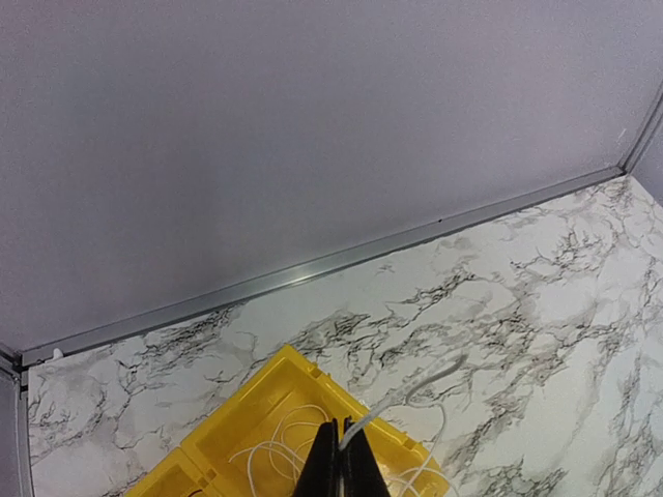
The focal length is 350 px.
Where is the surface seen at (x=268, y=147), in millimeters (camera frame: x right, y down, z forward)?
(-60, -94, 292)

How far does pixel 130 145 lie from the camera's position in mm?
234

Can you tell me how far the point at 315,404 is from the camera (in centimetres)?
30.6

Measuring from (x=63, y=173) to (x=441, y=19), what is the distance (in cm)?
34.4

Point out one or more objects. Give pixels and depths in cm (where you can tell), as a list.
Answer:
- pale cable (409, 393)
- aluminium rail (310, 271): 41.1 cm
- tray (266, 375): 25.7 cm

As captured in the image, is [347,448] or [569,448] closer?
[347,448]

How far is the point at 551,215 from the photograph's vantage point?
47.0cm

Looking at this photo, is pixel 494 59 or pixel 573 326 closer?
pixel 494 59

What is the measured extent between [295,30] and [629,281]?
0.54 metres

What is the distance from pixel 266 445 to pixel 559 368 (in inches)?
12.68

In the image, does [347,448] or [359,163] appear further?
[359,163]

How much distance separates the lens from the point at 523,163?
44.7 centimetres

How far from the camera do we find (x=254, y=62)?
8.98 inches

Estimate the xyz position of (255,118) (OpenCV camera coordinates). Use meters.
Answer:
(-0.067, -0.112, 0.266)

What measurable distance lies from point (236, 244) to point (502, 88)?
13.47 inches

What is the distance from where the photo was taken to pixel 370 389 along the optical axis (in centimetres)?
32.3

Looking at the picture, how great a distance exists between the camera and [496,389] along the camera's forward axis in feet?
1.04

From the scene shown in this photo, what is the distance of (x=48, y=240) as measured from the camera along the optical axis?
254mm
